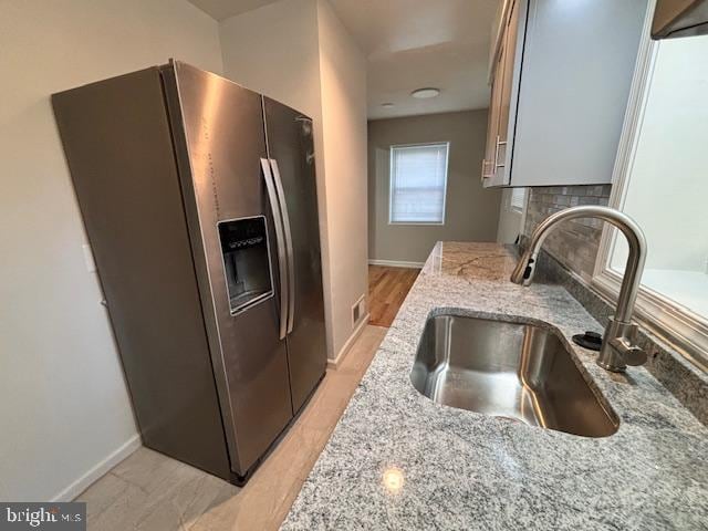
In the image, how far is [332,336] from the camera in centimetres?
219

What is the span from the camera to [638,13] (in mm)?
827

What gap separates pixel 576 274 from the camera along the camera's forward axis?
3.90ft

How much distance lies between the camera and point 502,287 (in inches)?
48.8

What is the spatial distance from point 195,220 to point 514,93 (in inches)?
50.8

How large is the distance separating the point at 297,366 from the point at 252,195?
3.45ft

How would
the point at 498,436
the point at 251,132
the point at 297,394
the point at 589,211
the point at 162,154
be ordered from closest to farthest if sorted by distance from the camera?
the point at 498,436
the point at 589,211
the point at 162,154
the point at 251,132
the point at 297,394

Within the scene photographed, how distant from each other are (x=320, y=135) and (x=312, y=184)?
34cm

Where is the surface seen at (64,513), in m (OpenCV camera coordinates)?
(-1.29, 1.11, 1.22)

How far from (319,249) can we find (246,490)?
1357mm

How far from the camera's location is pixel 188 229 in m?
1.05

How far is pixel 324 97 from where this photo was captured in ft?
5.74

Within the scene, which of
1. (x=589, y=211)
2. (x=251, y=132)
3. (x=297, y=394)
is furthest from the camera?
(x=297, y=394)

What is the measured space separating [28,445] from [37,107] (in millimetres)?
1385

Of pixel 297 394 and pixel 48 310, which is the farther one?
pixel 297 394

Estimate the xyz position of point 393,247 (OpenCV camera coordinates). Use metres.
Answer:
(0.74, -0.34, 5.14)

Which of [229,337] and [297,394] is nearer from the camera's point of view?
[229,337]

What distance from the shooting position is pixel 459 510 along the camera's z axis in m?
0.38

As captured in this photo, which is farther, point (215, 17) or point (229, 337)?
point (215, 17)

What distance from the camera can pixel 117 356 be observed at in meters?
1.42

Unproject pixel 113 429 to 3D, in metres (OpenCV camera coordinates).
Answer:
(-1.26, 0.86, 1.43)

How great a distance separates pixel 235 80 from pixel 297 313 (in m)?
1.66

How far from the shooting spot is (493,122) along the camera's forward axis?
1.66 metres
